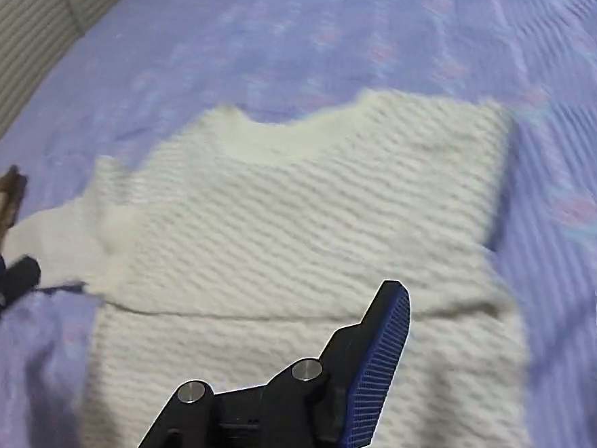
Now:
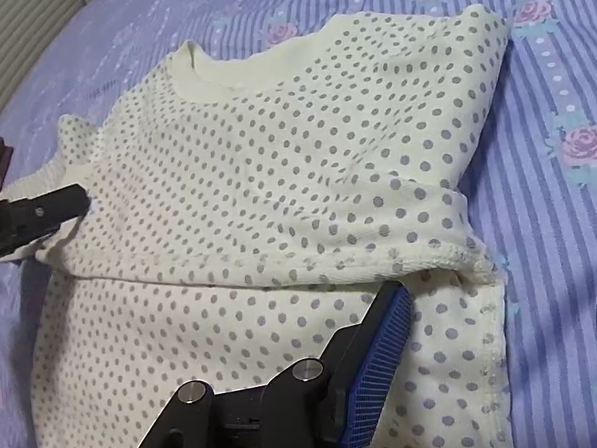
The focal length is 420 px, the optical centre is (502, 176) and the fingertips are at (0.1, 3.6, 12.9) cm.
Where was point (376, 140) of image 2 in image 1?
[419, 206]
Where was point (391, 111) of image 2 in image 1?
[428, 184]
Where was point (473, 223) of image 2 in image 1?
[497, 271]
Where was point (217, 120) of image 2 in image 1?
[270, 180]
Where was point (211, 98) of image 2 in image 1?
[260, 159]
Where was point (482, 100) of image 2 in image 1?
[499, 179]
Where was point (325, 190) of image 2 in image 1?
[380, 244]
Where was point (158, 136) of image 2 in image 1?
[210, 189]
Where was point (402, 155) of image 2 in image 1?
[441, 219]
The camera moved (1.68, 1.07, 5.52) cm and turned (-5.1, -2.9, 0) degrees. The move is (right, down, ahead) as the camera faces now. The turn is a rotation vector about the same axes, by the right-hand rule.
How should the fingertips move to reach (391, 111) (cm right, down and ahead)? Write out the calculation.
Same point in image 1: (428, 184)
Lens distortion: small
Corrected for the turn = (428, 184) rotated by (5.1, 2.9, 0) degrees = (450, 147)
Shift in x = 450 − 391 = 59 px
Pixels from centre = 450 − 502 = -52 px
Depth = (focal length × move right − pixels from centre × move ahead) ÷ shift = (420 × 1.68 − (-52) × 5.52) ÷ 59 = (705.6 − (-287.04)) ÷ 59 = 992.64 ÷ 59 = 16.8 cm
Right of the camera ≈ -4.6 cm
Down from the camera ≈ -2.7 cm
From the fingertips = (right, down, depth) − fingertips = (-4.6, -2.7, 16.8) − (0.1, 3.6, 12.9) = (-4.7, -6.3, 3.9) cm
Between the fingers? no
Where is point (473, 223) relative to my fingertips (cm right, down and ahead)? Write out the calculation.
Same point in image 1: (497, 271)
Lens distortion: small
Corrected for the turn = (497, 271) rotated by (5.1, 2.9, 0) degrees = (518, 232)
Shift in x = 518 − 473 = 45 px
Pixels from centre = 518 − 502 = 16 px
Depth = (focal length × move right − pixels from centre × move ahead) ÷ shift = (420 × 1.68 − 16 × 5.52) ÷ 45 = (705.6 − 88.32) ÷ 45 = 617.28 ÷ 45 = 13.7 cm
Right of the camera = (x − centre x) × depth ÷ focal length = (473 − 502) × 13.7 ÷ 420 = -0.9 cm
Down from the camera = (y − centre y) × depth ÷ focal length = (223 − 176) × 13.7 ÷ 420 = 1.5 cm
From the fingertips = (right, down, depth) − fingertips = (-0.9, 1.5, 13.7) − (0.1, 3.6, 12.9) = (-1.0, -2.1, 0.8) cm
Between the fingers? no
